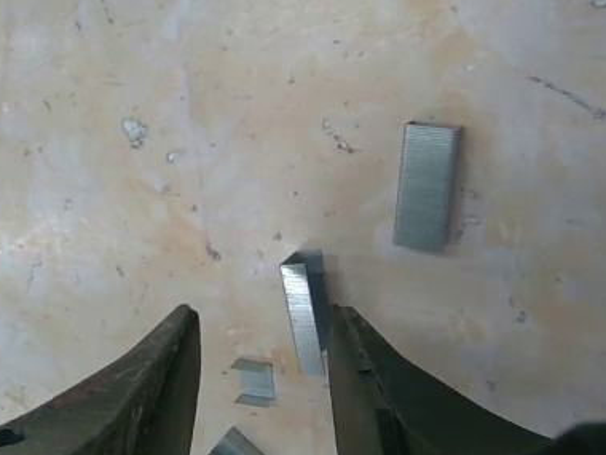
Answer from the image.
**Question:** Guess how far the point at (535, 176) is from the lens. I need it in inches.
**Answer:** 6.0

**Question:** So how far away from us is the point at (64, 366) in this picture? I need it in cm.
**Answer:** 23.0

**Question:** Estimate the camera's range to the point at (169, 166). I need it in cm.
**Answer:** 18.8

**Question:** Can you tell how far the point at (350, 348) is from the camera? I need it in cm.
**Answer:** 11.4

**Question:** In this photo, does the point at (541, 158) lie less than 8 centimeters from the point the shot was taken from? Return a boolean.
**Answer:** false

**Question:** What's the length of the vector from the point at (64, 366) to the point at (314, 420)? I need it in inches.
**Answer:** 3.9

